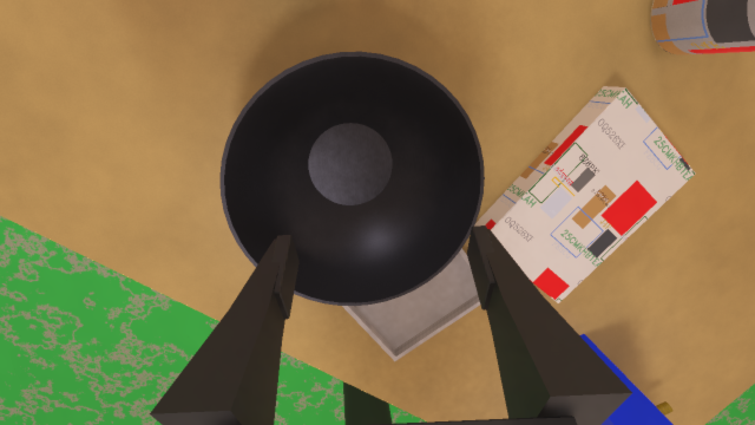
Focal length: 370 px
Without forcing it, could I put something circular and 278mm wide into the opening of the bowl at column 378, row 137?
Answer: nope
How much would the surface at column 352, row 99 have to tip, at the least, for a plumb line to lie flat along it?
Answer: 47 deg
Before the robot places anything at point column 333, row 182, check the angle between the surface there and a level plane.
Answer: 0 deg
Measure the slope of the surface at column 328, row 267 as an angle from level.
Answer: 65 deg
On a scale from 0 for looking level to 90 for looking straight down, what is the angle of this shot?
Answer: 68 deg
